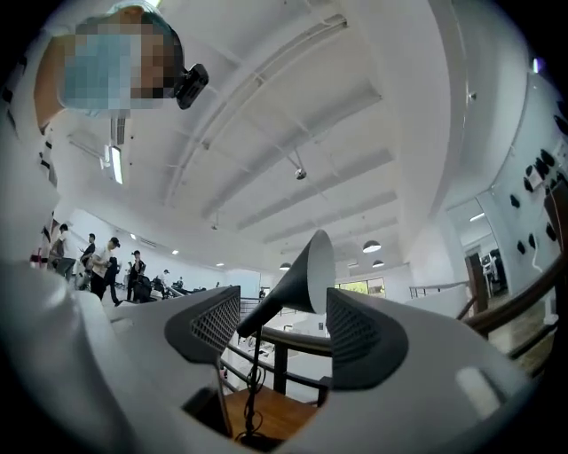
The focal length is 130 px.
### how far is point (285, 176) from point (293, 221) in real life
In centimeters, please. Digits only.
214.6

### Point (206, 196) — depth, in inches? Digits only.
157.2

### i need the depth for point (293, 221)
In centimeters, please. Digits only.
516.6

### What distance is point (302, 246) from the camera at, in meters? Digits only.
6.808

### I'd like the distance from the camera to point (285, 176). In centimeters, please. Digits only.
339.0

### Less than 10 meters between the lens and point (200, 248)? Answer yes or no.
Yes.

